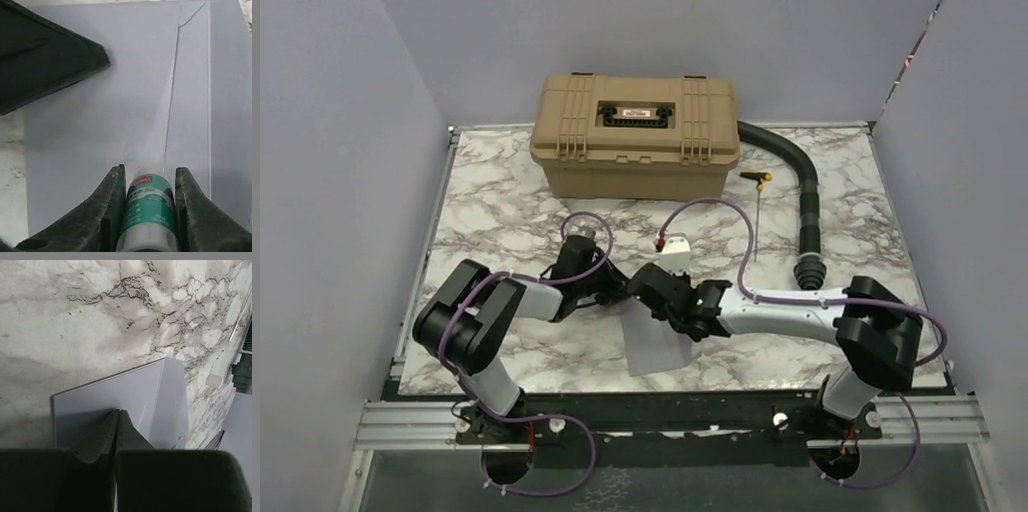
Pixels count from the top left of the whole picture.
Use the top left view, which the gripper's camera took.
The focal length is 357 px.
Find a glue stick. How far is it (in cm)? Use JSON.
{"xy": [149, 246], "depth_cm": 9.5}
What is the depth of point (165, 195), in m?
0.13
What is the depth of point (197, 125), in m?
0.20
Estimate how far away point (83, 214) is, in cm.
9.7
